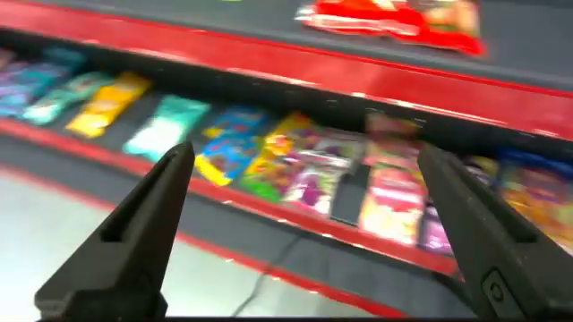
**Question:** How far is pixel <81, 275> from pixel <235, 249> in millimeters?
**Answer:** approximately 982 mm

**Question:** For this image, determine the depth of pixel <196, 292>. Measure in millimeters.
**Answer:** approximately 1015 mm

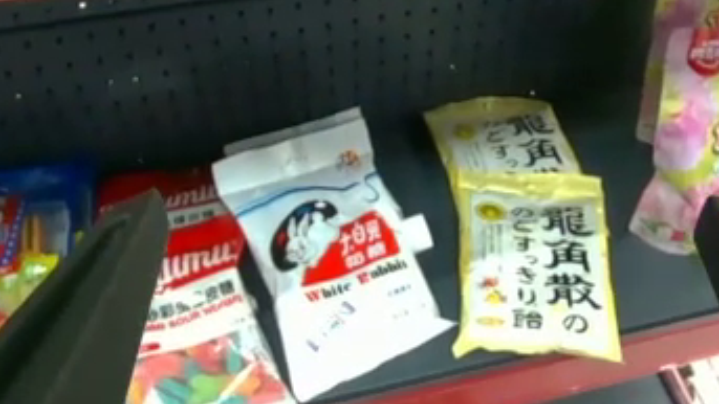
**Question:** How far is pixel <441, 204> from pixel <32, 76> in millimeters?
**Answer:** approximately 367 mm

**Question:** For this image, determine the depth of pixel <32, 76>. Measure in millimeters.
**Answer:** approximately 592 mm

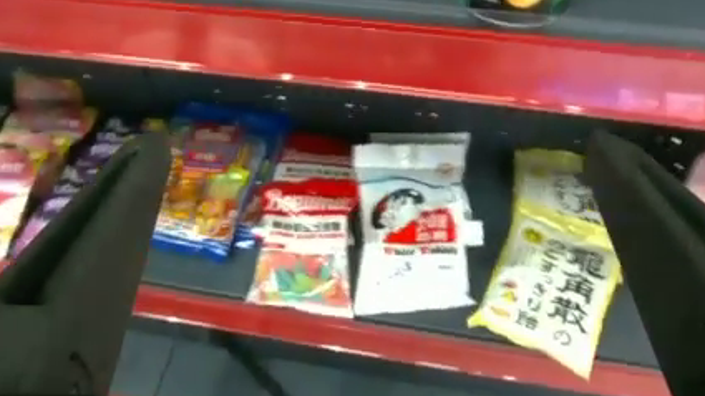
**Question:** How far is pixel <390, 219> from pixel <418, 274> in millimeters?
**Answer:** approximately 73 mm

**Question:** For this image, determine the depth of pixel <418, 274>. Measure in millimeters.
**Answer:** approximately 647 mm

